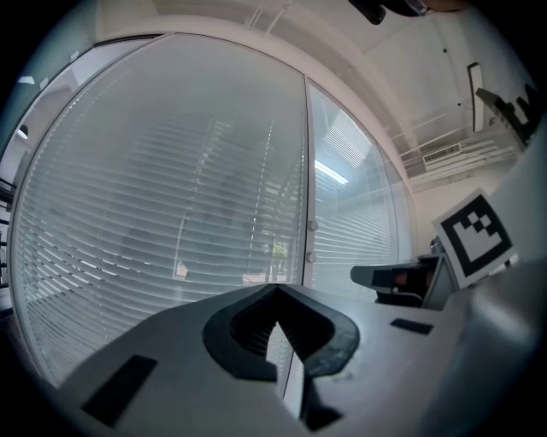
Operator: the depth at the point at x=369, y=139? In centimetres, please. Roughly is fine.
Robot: 111 centimetres
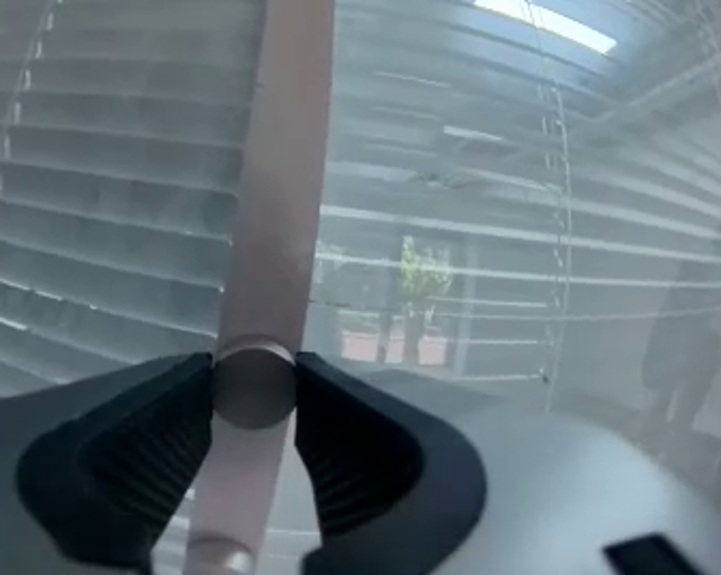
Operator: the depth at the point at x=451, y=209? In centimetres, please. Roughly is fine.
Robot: 17 centimetres
